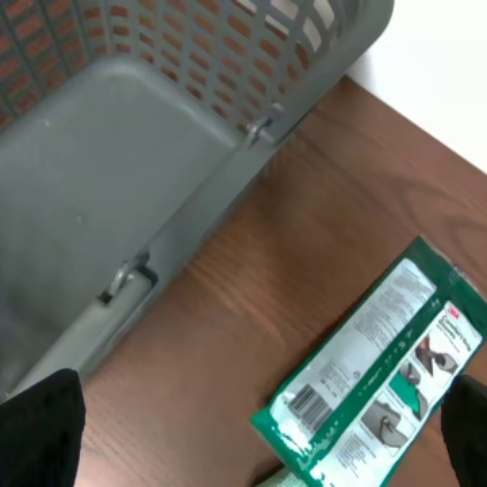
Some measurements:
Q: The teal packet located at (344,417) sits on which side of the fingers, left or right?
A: right
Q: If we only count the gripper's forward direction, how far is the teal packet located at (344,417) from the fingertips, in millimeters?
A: 238
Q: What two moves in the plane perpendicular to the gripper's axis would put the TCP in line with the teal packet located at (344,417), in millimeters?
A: right 74, then down 267
